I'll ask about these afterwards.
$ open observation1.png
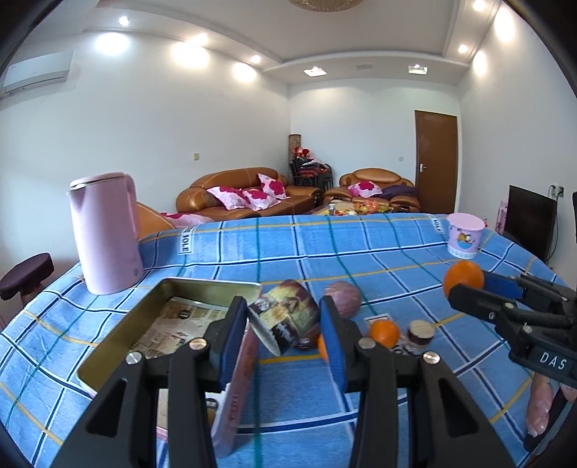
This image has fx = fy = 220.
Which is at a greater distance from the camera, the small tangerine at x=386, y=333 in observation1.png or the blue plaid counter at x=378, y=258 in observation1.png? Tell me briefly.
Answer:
The blue plaid counter is the farther one.
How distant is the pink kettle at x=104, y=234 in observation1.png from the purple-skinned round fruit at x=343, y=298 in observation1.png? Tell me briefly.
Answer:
Somewhere around 39.3 centimeters.
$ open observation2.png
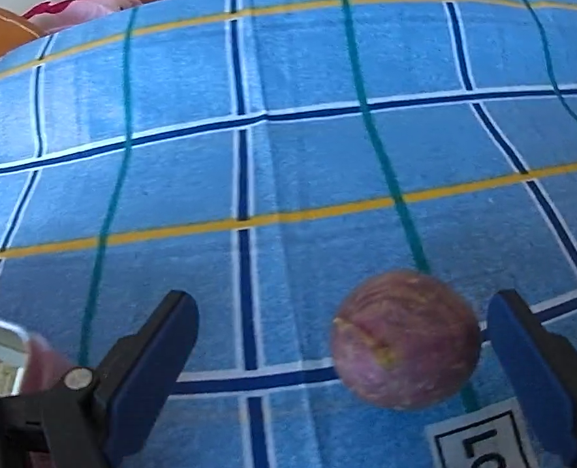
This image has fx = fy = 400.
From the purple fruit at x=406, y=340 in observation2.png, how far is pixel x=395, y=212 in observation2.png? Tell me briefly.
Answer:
approx 9.7 centimeters
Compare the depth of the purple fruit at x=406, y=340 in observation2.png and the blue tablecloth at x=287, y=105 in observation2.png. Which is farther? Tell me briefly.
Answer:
The farther one is the blue tablecloth.
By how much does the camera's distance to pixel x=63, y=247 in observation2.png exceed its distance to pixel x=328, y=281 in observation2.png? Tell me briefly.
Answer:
Looks like 2.7 centimeters.
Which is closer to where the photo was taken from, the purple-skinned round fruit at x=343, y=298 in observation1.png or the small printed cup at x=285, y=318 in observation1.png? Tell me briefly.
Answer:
the small printed cup
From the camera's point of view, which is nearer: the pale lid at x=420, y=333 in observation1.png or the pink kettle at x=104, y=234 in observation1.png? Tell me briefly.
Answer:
The pale lid sits closer.
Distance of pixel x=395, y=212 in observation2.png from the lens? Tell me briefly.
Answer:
Pixel x=395, y=212 in observation2.png sits about 19.1 centimeters away.
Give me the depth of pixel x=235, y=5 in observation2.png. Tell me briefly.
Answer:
24.5 centimeters from the camera.
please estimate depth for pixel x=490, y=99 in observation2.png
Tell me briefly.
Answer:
It's roughly 23.8 centimeters from the lens.
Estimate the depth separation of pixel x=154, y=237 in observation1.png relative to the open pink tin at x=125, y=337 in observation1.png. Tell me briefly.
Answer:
My estimate is 25.5 centimeters.
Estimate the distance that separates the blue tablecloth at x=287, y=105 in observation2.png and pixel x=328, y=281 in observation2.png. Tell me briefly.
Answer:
roughly 12.6 centimeters
